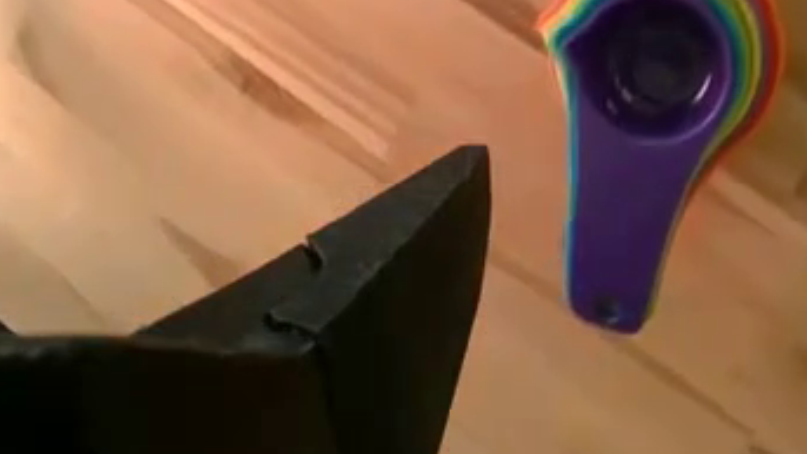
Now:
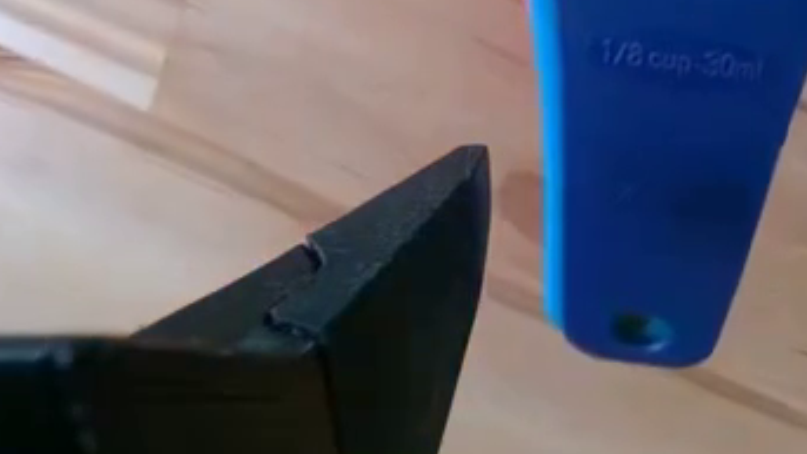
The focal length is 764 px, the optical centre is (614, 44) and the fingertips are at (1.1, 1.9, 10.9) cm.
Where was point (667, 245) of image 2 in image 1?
[619, 260]
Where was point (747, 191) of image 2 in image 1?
[655, 236]
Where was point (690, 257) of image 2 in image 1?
[630, 268]
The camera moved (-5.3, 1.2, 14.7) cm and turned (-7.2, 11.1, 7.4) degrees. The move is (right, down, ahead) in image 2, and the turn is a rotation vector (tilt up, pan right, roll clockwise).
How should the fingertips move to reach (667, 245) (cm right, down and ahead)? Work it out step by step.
In image 1: (619, 260)
Lens distortion: small
Corrected for the turn = (619, 260) rotated by (7.2, -11.1, -7.4) degrees = (493, 169)
Disparity in x = 493 - 667 = -174 px
Pixels from centre = 493 - 614 = -121 px
Depth = (focal length × move right - pixels from centre × move ahead) / disparity = (764 × (-5.3) - (-121) × 14.7) / (-174) = (-4049.2 - (-1778.7)) / (-174) = -2270.5 / (-174) = 13.0 cm
Right of the camera = (x - centre x) × depth / focal length = (667 - 614) × 13.0 / 764 = 0.9 cm
Down from the camera = (y - centre y) × depth / focal length = (245 - 44) × 13.0 / 764 = 3.4 cm
Offset = (right, down, depth) - fingertips = (0.9, 3.4, 13.0) - (1.1, 1.9, 10.9) = (-0.2, 1.5, 2.1) cm
Would closing now pinch that exact spot? no
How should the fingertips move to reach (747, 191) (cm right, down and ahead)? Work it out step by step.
In image 1: (655, 236)
Lens distortion: small
Corrected for the turn = (655, 236) rotated by (7.2, -11.1, -7.4) degrees = (525, 140)
Disparity in x = 525 - 747 = -222 px
Pixels from centre = 525 - 614 = -89 px
Depth = (focal length × move right - pixels from centre × move ahead) / disparity = (764 × (-5.3) - (-89) × 14.7) / (-222) = (-4049.2 - (-1308.3)) / (-222) = -2740.9 / (-222) = 12.3 cm
Right of the camera = (x - centre x) × depth / focal length = (747 - 614) × 12.3 / 764 = 2.1 cm
Down from the camera = (y - centre y) × depth / focal length = (191 - 44) × 12.3 / 764 = 2.4 cm
Offset = (right, down, depth) - fingertips = (2.1, 2.4, 12.3) - (1.1, 1.9, 10.9) = (1.0, 0.5, 1.4) cm
Would closing now pinch that exact spot? maybe
